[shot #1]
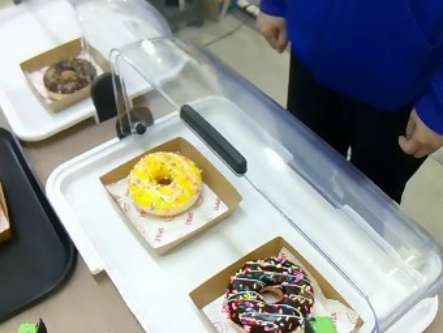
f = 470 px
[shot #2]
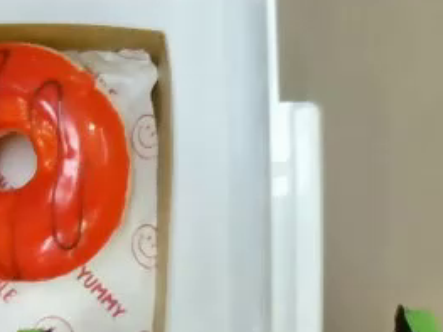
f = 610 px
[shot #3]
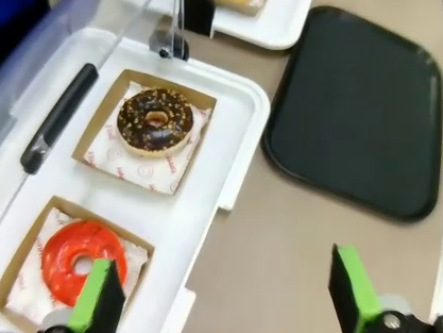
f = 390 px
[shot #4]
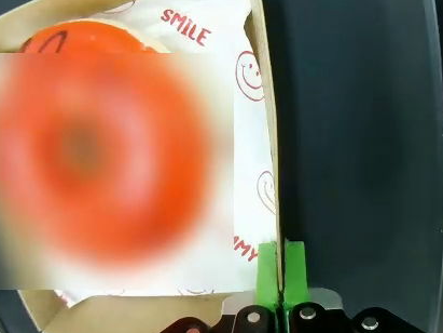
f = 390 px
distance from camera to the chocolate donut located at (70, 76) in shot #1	76.5 cm
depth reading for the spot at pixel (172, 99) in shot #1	48.4 cm
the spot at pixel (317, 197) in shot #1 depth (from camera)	40.5 cm
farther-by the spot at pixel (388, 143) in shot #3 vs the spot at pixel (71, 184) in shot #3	9.0 cm
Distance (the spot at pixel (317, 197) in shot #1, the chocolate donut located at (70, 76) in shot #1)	52.6 cm
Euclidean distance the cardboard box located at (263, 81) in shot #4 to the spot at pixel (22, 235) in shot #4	12.4 cm
